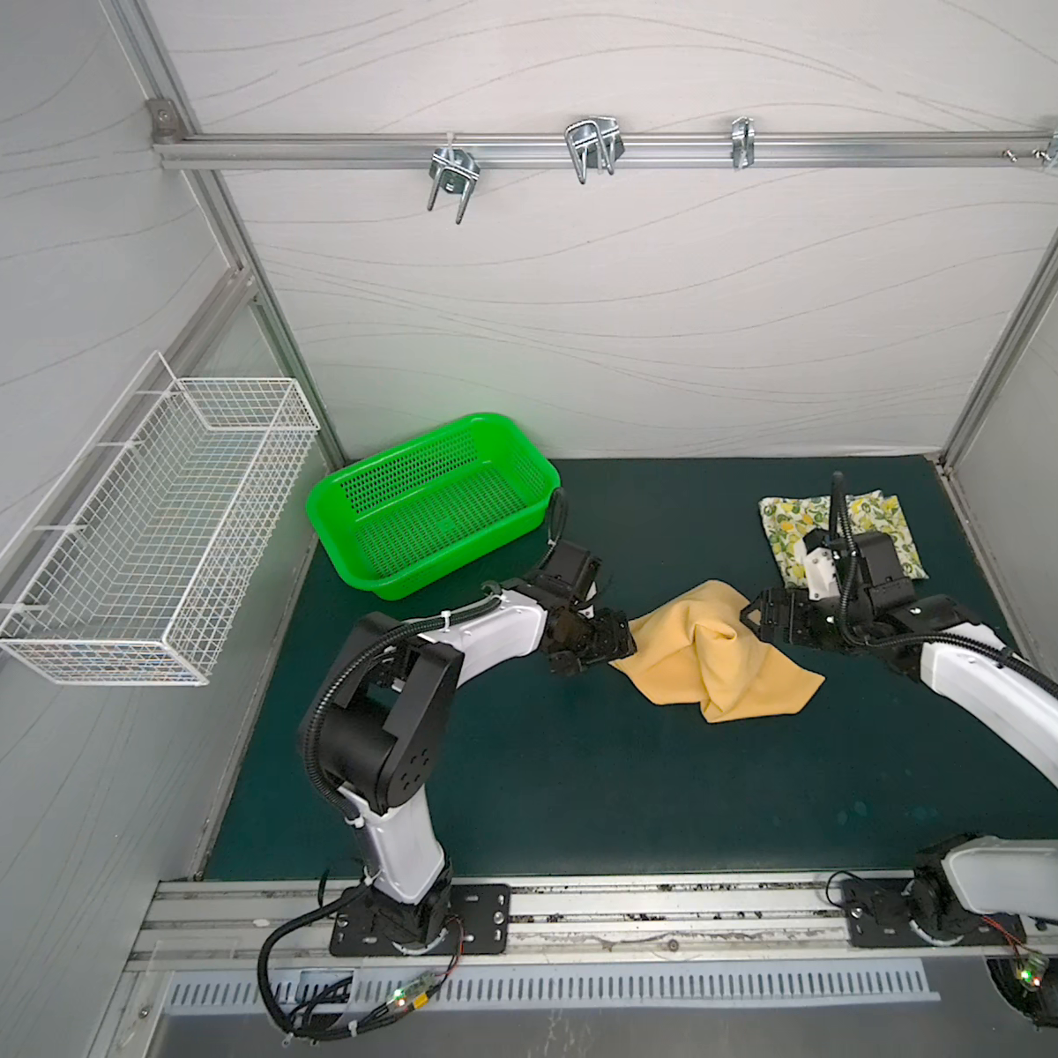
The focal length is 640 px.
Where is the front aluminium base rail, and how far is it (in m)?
(618, 927), 0.755 m
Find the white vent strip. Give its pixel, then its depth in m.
(882, 981), 0.717 m
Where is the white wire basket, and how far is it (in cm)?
(182, 489), 76.5 cm
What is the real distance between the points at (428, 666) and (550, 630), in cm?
22.9
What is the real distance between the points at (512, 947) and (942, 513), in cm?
97.2
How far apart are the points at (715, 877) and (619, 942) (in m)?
0.13
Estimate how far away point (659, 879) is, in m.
0.79
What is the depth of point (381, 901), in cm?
64.3
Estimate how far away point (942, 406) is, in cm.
119.0
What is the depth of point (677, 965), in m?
0.73
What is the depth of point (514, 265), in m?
0.96
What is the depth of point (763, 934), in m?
0.74
